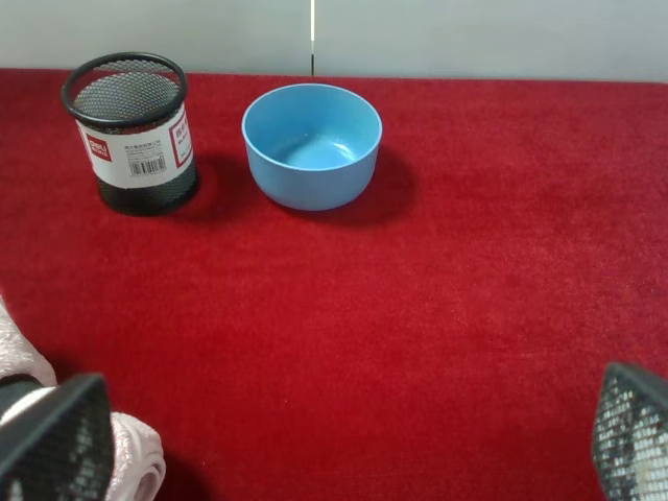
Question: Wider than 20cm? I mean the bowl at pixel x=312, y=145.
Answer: no

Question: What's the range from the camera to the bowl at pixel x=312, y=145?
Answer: about 58.1cm

